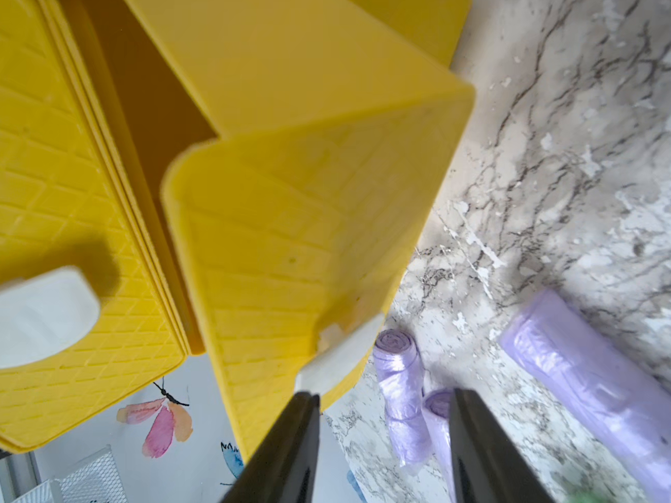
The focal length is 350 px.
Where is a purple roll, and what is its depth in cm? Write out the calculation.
Location: (397, 363)
Opposite edges: (390, 329), (419, 462)
Size in the image = √((419 − 390)² + (462 − 329)²) = 136 px
Actual size ≈ 11.1 cm
Distance = focal length × actual size ÷ size in the image = 350 × 11.1 ÷ 136 = 28.6 cm
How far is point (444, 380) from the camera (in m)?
0.279
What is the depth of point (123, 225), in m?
0.119
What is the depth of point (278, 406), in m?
0.128
